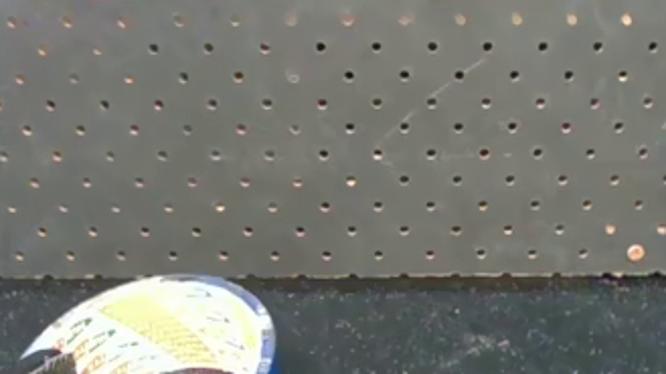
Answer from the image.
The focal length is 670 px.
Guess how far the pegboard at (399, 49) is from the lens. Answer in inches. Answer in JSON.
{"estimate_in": 11.8}

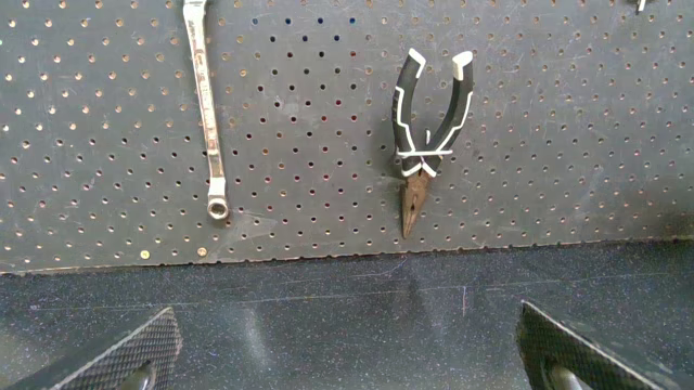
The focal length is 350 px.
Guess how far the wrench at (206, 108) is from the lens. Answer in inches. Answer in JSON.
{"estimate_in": 11.1}

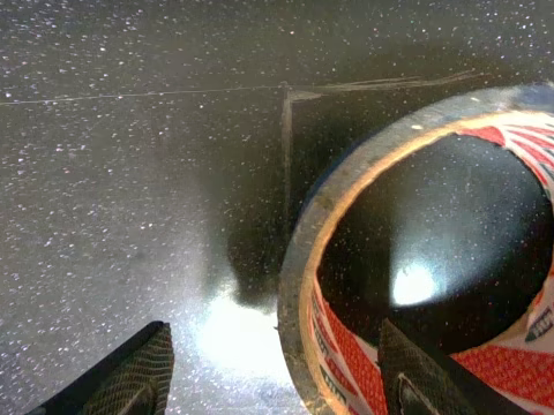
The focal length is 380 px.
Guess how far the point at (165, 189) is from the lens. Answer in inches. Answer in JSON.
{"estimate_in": 5.4}

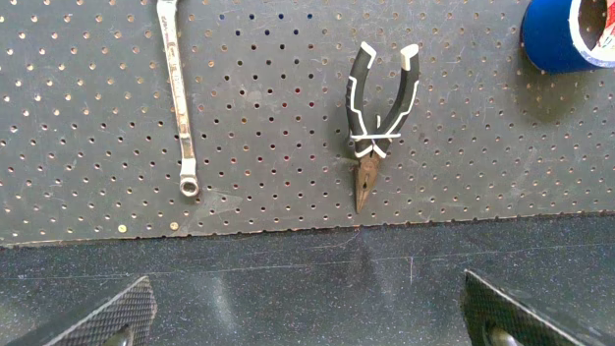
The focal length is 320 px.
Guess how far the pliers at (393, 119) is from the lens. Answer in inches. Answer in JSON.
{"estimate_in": 10.8}

